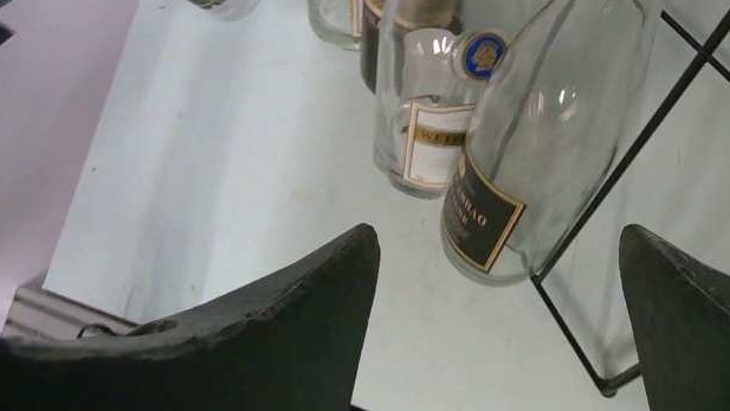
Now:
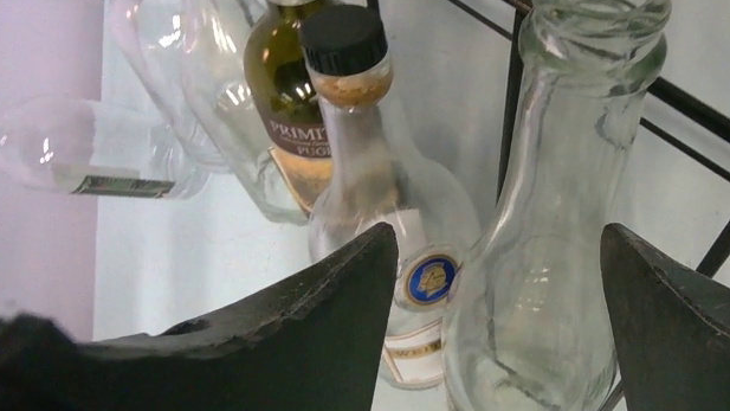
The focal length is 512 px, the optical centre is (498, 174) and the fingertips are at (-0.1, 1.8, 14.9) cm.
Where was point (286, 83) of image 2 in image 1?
out of view
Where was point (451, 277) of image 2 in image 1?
[498, 57]
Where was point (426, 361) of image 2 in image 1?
[441, 157]
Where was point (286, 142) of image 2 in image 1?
out of view
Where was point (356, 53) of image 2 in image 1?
out of view
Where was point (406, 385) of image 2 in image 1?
[411, 185]
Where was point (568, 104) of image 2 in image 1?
out of view
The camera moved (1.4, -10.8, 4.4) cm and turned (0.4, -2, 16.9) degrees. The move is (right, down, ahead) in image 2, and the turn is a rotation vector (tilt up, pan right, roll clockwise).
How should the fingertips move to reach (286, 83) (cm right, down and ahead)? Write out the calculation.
In image 1: out of view, so can't triangulate
Depth ≈ 24.9 cm
Right of the camera = (x − centre x) × depth ÷ focal length = (286 − 498) × 24.9 ÷ 512 = -10.3 cm
Down from the camera = (y − centre y) × depth ÷ focal length = (83 − 174) × 24.9 ÷ 512 = -4.4 cm
From the fingertips = (right, down, depth) − fingertips = (-10.3, -4.4, 24.9) − (-0.1, 1.8, 14.9) = (-10.2, -6.2, 10.0) cm
Is that point where the fingertips would close? no
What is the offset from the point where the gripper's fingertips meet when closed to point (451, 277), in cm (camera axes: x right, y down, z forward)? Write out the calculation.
In image 1: (498, 57)
Lens distortion: small
Without the rotation = (498, 57) rotated by (-0.4, 2, -16.9) degrees = (482, 63)
Shift in y = 63 − 277 = -214 px
Pixels from centre = 63 − 174 = -111 px
Depth = (focal length × move down − pixels from centre × move ahead) ÷ shift = (512 × (-10.8) − (-111) × 4.4) ÷ (-214) = (-5529.6 − (-488.4)) ÷ (-214) = -5041.2 ÷ (-214) = 23.6 cm
Right of the camera = (x − centre x) × depth ÷ focal length = (451 − 498) × 23.6 ÷ 512 = -2.2 cm
Down from the camera = (y − centre y) × depth ÷ focal length = (277 − 174) × 23.6 ÷ 512 = 4.7 cm
From the fingertips = (right, down, depth) − fingertips = (-2.2, 4.7, 23.6) − (-0.1, 1.8, 14.9) = (-2.1, 2.9, 8.7) cm
Is that point where the fingertips would close? no
